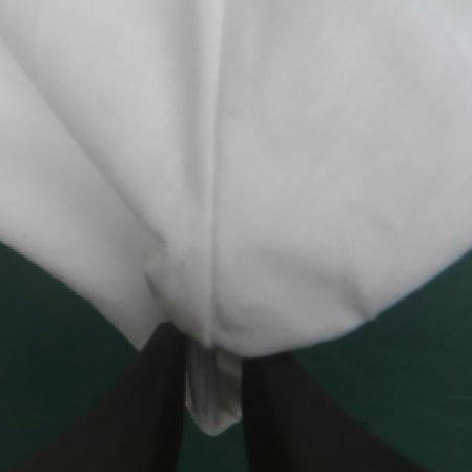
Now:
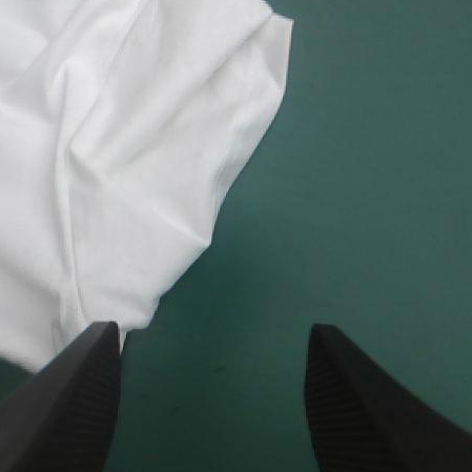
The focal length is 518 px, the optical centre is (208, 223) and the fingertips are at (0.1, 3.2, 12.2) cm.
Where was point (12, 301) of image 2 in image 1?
[79, 189]
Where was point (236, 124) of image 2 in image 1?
out of view
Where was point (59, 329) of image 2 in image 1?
[158, 298]
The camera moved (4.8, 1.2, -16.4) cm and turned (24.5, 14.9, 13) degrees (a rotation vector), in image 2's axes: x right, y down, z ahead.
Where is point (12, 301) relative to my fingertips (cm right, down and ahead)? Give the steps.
Match in image 1: (79, 189)
Lens distortion: small
With the camera's turn undone = (79, 189) rotated by (-24.5, -14.9, -13) degrees = (-74, 484)
Disparity in y = 484 - 301 = 183 px
Pixels from centre = 484 - 223 = 261 px
Depth = (focal length * move down - pixels from centre * move ahead) / disparity = (518 * 1.2 - 261 * (-16.4)) / 183 = (621.6 - (-4280.4)) / 183 = 4902 / 183 = 26.8 cm
Right of the camera = (x - centre x) * depth / focal length = (12 - 208) * 26.8 / 518 = -10.1 cm
Down from the camera = (y - centre y) * depth / focal length = (301 - 223) * 26.8 / 518 = 4.0 cm
From the fingertips = (right, down, depth) - fingertips = (-10.1, 4.0, 26.8) - (0.1, 3.2, 12.2) = (-10.2, 0.8, 14.6) cm
Between the fingers? no
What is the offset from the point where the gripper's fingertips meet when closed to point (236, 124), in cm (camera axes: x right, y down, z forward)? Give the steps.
Match in image 1: out of view, so can't triangulate
Depth ≈ 28.3 cm
Right of the camera = (x - centre x) * depth / focal length = (236 - 208) * 28.3 / 518 = 1.5 cm
Down from the camera = (y - centre y) * depth / focal length = (124 - 223) * 28.3 / 518 = -5.4 cm
From the fingertips = (right, down, depth) - fingertips = (1.5, -5.4, 28.3) - (0.1, 3.2, 12.2) = (1.4, -8.6, 16.1) cm
Between the fingers? no
